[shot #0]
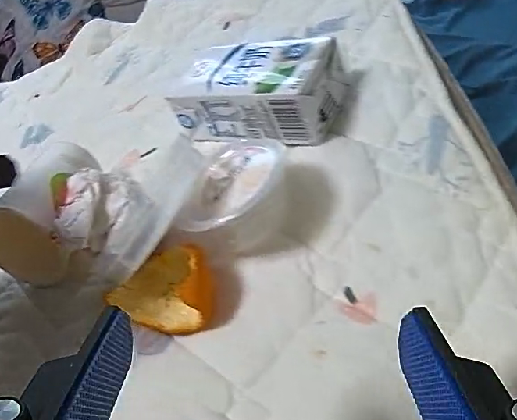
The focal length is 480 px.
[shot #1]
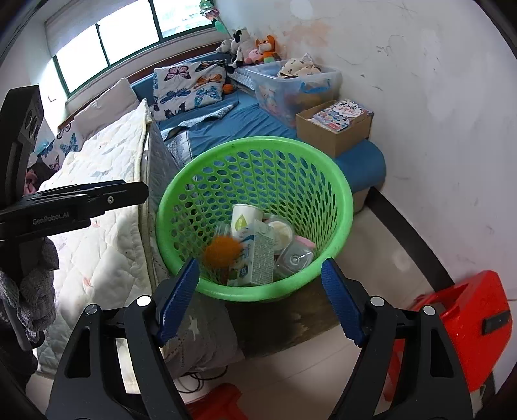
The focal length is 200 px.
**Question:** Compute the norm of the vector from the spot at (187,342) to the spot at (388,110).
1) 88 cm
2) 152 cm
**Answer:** 1) 88 cm

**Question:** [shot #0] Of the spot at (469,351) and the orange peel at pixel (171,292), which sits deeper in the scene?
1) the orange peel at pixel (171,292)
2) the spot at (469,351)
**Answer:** 1) the orange peel at pixel (171,292)

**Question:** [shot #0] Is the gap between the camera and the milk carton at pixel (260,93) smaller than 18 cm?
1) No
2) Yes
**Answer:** 1) No

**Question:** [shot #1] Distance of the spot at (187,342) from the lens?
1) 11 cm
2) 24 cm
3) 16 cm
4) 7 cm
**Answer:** 3) 16 cm

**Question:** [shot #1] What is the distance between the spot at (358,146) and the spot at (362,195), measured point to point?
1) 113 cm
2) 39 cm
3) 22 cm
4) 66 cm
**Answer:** 3) 22 cm

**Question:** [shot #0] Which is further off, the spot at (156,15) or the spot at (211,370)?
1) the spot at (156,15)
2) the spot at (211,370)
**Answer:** 1) the spot at (156,15)

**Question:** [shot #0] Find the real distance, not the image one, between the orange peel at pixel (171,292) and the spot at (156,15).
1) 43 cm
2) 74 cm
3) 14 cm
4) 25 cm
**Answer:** 1) 43 cm

